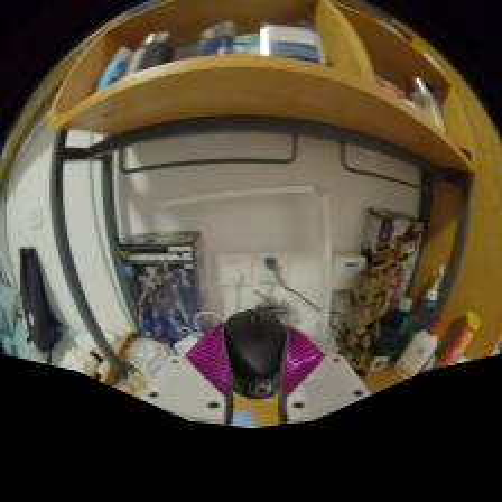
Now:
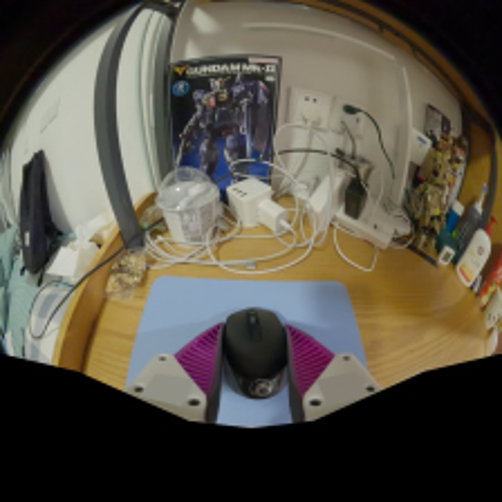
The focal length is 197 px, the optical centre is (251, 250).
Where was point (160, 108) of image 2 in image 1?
[120, 277]
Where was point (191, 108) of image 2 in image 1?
[140, 288]
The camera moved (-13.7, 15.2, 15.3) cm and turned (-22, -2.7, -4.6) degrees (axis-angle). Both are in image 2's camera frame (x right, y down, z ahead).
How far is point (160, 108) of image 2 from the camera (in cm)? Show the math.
In image 1: (120, 277)
Lens distortion: too large to triangulate
Estimated depth ≈ 27.1 cm
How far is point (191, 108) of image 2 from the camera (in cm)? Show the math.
In image 1: (140, 288)
Lens distortion: too large to triangulate
Estimated depth ≈ 25.8 cm
